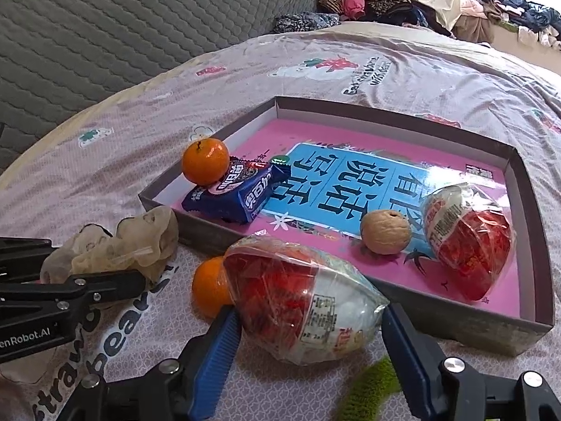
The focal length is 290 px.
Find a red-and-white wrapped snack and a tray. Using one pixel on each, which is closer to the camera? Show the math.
Red-and-white wrapped snack: pixel (306, 301), depth ≈ 10.4 cm
Tray: pixel (534, 208), depth ≈ 18.0 cm
Comparison: 10.4 < 18.0
Closer to the camera: red-and-white wrapped snack
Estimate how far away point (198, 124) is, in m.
0.328
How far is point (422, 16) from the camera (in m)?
1.408
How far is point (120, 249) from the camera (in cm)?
14.8
